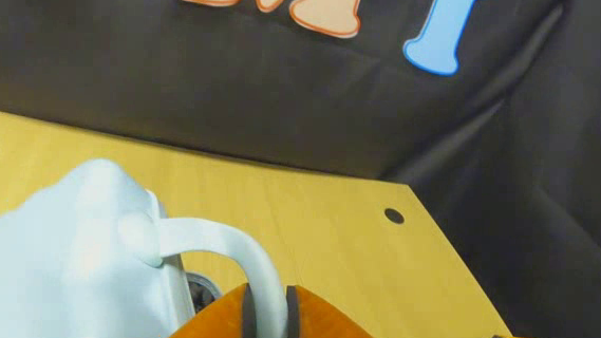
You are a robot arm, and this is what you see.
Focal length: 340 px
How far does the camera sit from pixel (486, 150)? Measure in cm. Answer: 85.6 cm.
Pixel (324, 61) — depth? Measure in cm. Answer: 58.7 cm.
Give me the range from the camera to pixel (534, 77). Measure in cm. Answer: 77.2 cm.
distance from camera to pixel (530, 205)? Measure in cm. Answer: 83.2 cm.
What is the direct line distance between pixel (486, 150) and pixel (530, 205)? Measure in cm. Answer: 24.3 cm.
